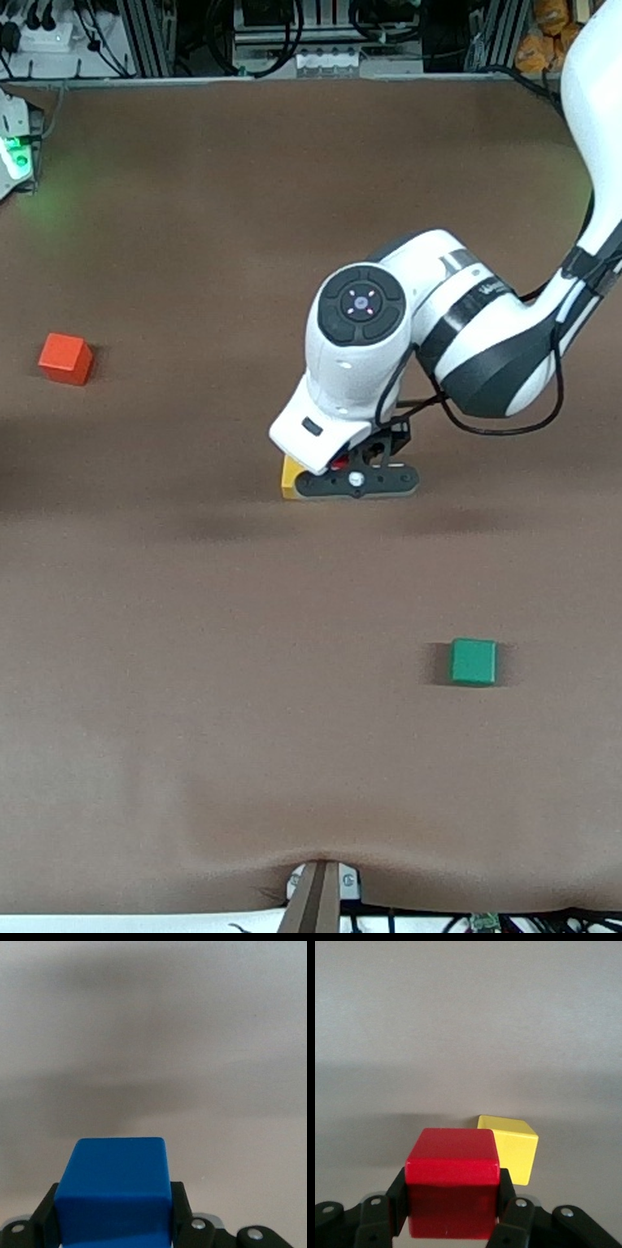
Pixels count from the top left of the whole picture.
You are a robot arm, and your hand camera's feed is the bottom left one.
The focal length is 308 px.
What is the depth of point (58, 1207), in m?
0.129
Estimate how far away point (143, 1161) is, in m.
0.150
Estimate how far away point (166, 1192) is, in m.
0.129
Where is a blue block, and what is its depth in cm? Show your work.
Position in the image: (111, 1198)
Endpoints: (54, 1205), (172, 1205)
Size in the image = 172 - 54 = 118 px
Physical size: about 5.0 cm
Depth = focal length * physical size / size in the image = 308 * 5.0 / 118 = 13.1 cm
